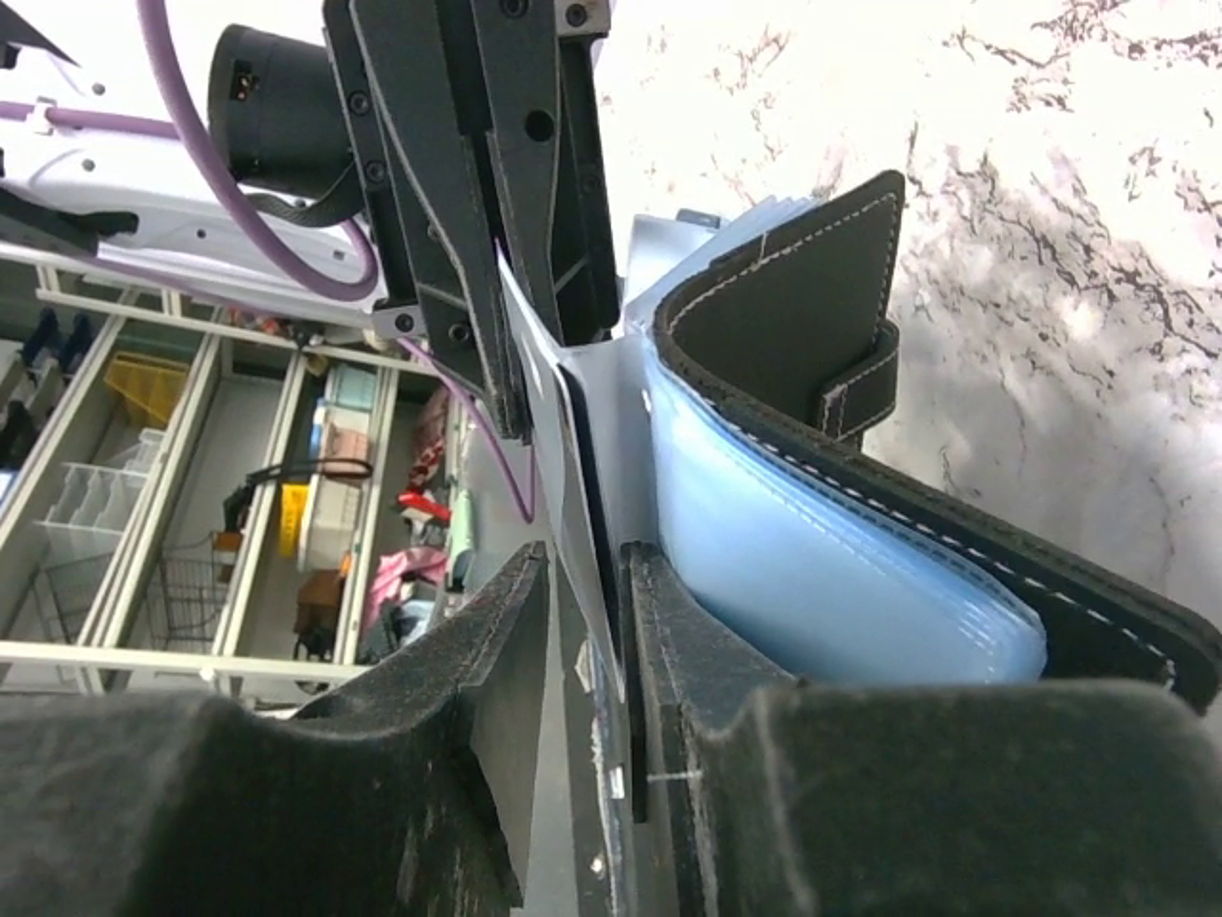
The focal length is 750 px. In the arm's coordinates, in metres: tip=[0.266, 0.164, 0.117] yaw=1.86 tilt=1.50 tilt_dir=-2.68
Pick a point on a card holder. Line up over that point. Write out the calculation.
Card holder: pixel (778, 339)
Going straight down, the gripper lands at: (598, 563)
Gap right in the image ≈ 0.030 m
Gap up in the image ≈ 0.042 m
Image right, in the arm's axes = (cos(yaw), sin(yaw)) = (cos(1.86), sin(1.86)) = (-0.285, 0.958)
Image up, in the arm's axes = (-sin(yaw), cos(yaw)) = (-0.958, -0.285)
Move = gap right × image right + gap up × image up = 0.030 × (-0.285, 0.958) + 0.042 × (-0.958, -0.285) = (-0.049, 0.017) m
Target = tip + move = (0.266, 0.164) + (-0.049, 0.017) = (0.217, 0.181) m
Distance to move = √((-0.049)² + 0.017²) = 0.052 m
Lined up already (within 0.02 m)? 0.052 ≥ 0.02, so no
